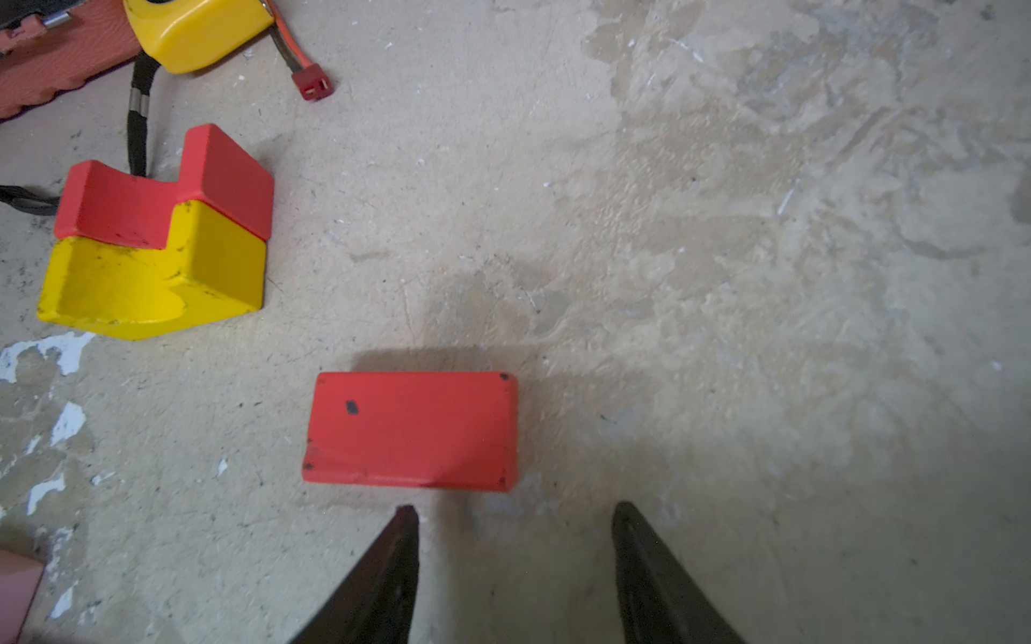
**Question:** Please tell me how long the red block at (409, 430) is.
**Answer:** roughly 6.1 centimeters

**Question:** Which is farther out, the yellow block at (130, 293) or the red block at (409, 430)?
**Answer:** the yellow block

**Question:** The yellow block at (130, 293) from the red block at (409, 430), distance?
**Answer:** roughly 11.9 centimeters

